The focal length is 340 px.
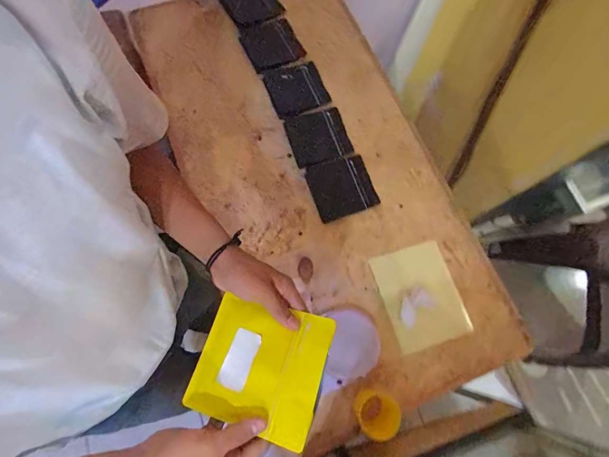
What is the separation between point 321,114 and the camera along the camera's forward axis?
2.783ft

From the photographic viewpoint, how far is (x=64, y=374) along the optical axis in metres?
0.28

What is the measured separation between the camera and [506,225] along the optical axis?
151.9cm

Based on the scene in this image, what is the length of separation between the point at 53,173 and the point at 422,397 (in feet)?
2.26

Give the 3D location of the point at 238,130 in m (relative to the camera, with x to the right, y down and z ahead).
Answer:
(-0.161, -0.240, 0.826)

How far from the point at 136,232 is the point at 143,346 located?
136 millimetres

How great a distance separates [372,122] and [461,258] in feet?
1.29

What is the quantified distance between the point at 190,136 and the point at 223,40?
28.0cm

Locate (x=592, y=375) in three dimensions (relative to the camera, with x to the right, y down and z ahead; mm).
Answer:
(1074, 549, 1258)

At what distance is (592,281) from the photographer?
4.082ft

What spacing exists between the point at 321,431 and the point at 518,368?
1.18 meters

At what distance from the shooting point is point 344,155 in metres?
0.83

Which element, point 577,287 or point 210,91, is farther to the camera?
point 577,287

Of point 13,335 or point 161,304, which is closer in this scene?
point 13,335

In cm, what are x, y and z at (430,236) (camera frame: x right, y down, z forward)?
(28.9, 1.8, 77.6)

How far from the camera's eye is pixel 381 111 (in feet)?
2.84

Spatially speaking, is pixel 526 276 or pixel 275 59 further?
pixel 526 276

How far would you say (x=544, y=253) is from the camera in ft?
4.28

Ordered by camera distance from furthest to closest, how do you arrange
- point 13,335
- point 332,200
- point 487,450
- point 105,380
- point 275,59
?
1. point 275,59
2. point 332,200
3. point 487,450
4. point 105,380
5. point 13,335

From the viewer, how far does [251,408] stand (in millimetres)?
355

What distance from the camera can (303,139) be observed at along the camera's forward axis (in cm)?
82.8

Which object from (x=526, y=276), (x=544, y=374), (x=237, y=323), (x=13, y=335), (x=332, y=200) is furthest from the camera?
(x=526, y=276)

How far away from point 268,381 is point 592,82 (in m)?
1.03
